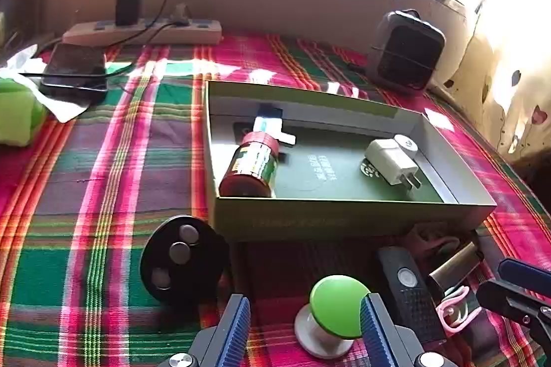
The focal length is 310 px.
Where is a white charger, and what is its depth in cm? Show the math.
Location: (387, 157)
Opposite edges: (375, 139), (411, 188)
Span in the image = sqrt((411 - 375)**2 + (188 - 139)**2) = 61 px
True span ~ 5.4 cm
Distance = focal length * true span / span in the image = 310 * 5.4 / 61 = 27.4 cm
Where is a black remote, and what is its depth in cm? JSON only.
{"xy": [407, 296], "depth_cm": 16.0}
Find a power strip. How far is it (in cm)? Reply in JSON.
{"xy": [199, 32], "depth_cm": 37.3}
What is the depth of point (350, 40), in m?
0.563
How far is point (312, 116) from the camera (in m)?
0.287
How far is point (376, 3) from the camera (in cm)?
50.4
